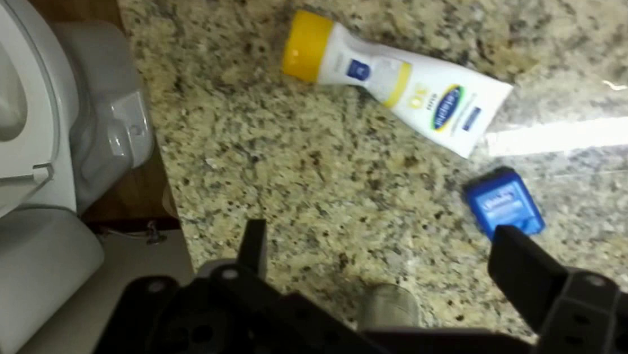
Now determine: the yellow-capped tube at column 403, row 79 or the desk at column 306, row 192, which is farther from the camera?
The desk
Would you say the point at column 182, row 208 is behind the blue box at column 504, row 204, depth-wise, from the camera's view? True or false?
True
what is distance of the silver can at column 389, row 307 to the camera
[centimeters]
About 35cm
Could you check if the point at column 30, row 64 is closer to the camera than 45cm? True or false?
False
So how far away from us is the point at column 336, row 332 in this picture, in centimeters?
About 9cm
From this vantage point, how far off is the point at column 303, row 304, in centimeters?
About 9cm
